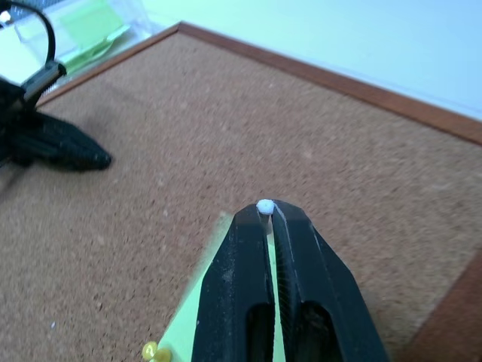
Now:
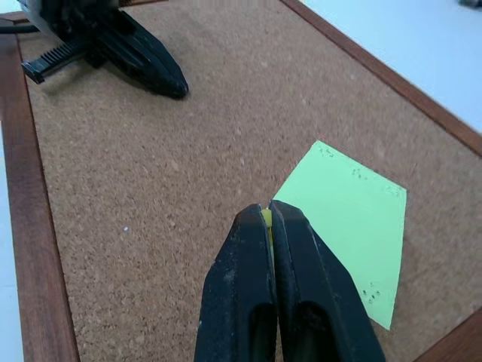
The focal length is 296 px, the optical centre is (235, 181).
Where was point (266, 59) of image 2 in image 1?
[185, 99]
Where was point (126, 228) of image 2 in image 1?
[53, 324]
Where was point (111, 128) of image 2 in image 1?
[41, 221]
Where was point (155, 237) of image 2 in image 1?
[82, 324]
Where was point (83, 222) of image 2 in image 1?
[13, 331]
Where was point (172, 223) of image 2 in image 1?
[99, 304]
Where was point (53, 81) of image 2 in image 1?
out of view
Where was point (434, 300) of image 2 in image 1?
[387, 306]
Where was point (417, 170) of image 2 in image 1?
[349, 160]
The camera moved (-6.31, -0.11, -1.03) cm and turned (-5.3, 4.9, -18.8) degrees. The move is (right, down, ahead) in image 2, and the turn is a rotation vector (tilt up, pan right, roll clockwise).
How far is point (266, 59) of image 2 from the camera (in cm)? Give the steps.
In image 1: (185, 99)
Lens distortion: small
Corrected for the turn = (185, 99) rotated by (5.3, -4.9, 18.8) degrees = (192, 51)
Shift in x = 192 − 266 = -74 px
Pixels from centre = 192 − 235 = -43 px
Depth = (focal length × move right − pixels from centre × move ahead) / shift = (296 × (-6.31) − (-43) × (-1.03)) / (-74) = (-1867.76 − 44.29) / (-74) = -1912.05 / (-74) = 25.8 cm
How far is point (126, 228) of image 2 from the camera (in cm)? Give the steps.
In image 1: (53, 324)
Lens distortion: small
Corrected for the turn = (53, 324) rotated by (5.3, -4.9, 18.8) degrees = (-11, 229)
Shift in x = -11 − 126 = -137 px
Pixels from centre = -11 − 235 = -246 px
Depth = (focal length × move right − pixels from centre × move ahead) / shift = (296 × (-6.31) − (-246) × (-1.03)) / (-137) = (-1867.76 − 253.38) / (-137) = -2121.14 / (-137) = 15.5 cm
